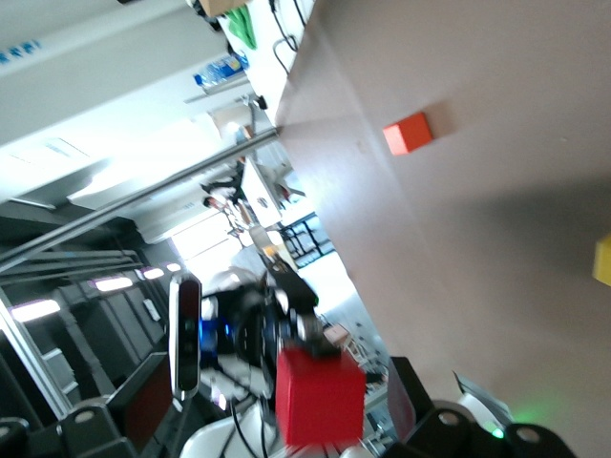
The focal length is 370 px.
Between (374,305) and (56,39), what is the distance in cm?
231.9

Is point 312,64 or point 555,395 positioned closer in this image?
point 555,395

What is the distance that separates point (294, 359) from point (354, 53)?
57.3 centimetres

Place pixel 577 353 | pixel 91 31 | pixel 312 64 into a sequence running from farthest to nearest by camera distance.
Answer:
pixel 91 31, pixel 312 64, pixel 577 353

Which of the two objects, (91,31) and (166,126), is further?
(166,126)

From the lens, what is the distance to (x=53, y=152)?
251.1 centimetres

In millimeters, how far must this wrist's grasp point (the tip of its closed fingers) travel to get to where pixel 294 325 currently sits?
128

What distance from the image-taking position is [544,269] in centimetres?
48.3

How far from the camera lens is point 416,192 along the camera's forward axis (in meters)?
0.687

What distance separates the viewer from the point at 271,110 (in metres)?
1.315

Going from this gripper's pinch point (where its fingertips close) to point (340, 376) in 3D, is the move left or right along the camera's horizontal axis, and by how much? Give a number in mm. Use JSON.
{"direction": "right", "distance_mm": 32}

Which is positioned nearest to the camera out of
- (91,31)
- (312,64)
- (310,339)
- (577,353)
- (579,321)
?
(310,339)

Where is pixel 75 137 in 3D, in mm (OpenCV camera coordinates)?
(-1566, -626, 2471)

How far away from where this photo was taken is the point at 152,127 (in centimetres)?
285.8

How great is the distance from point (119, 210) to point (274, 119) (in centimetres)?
63.6

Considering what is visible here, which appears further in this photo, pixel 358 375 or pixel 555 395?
pixel 555 395

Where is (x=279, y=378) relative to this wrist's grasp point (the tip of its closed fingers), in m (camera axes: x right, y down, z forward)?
(-0.010, 0.050, 0.109)

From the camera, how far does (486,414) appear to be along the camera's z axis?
82.7cm

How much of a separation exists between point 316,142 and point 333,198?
0.627 feet

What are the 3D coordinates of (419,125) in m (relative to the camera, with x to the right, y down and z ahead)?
(0.171, -0.161, 0.565)

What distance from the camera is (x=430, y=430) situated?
10.0 cm

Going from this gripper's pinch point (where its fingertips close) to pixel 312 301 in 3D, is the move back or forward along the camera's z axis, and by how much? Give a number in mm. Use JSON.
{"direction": "forward", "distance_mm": 132}

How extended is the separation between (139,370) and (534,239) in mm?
495

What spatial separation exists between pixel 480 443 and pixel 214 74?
1.404 m

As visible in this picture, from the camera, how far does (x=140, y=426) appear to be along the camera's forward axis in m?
0.122

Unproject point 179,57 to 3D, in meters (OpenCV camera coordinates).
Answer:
(-0.818, -1.105, 2.343)

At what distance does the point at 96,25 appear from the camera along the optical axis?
7.084 ft
